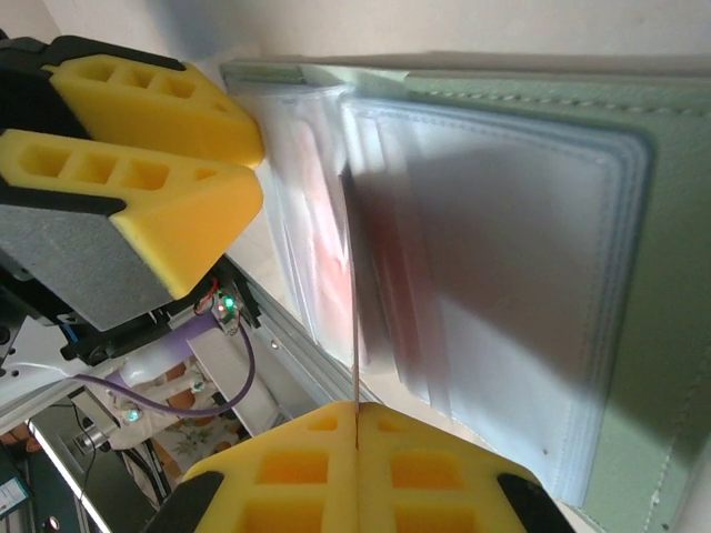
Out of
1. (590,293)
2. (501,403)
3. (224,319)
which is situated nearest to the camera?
(590,293)

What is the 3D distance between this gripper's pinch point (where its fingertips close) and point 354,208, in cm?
5.2

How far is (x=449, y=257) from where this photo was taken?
0.10m

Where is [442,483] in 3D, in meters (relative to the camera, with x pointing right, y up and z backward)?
(0.015, -0.036, -0.072)

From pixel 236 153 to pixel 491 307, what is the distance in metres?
0.10

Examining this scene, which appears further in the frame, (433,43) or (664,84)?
(433,43)

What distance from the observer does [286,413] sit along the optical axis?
715 mm

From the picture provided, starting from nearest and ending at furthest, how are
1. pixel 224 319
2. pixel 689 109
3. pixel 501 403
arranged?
1. pixel 689 109
2. pixel 501 403
3. pixel 224 319

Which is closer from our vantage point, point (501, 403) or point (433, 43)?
point (433, 43)

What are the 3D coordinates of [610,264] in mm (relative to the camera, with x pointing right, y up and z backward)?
(40, 0, -67)

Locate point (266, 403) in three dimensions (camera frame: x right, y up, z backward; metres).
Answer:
(-0.151, -0.237, -0.753)

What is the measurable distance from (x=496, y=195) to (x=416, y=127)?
0.02 m

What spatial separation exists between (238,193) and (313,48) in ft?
0.14

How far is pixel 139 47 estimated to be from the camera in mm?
245

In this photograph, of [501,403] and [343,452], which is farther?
[501,403]

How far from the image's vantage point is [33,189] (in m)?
0.10

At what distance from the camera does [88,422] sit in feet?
2.76

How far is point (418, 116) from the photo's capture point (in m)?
0.08

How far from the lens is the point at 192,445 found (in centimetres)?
396.1

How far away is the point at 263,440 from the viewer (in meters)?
0.07

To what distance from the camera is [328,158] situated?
110 mm

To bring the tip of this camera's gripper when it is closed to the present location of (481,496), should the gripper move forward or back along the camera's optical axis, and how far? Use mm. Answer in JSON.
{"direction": "back", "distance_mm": 36}

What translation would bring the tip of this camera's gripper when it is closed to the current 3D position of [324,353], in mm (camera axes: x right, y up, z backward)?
(-20, -23, -189)

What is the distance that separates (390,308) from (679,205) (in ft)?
0.28

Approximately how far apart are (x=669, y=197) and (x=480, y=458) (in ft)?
0.15

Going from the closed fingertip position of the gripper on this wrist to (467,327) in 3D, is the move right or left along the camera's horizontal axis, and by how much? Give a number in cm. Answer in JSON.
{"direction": "right", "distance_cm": 2.6}

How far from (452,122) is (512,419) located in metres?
0.08
